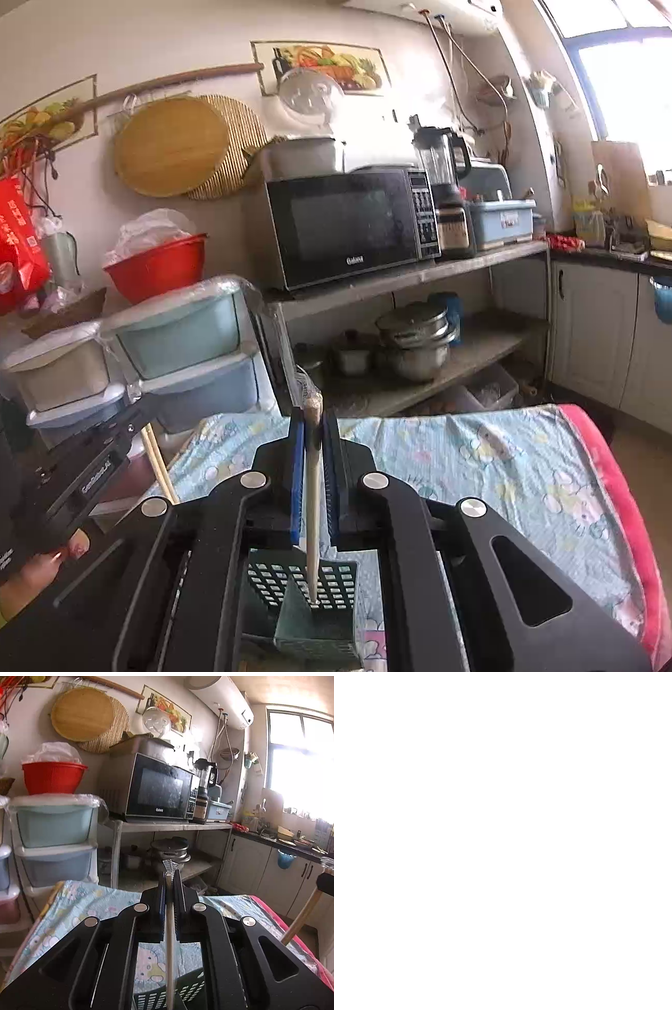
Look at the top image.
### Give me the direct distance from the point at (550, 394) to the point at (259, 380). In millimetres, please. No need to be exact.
1265

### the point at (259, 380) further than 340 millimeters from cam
yes

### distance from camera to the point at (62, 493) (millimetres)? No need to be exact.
92

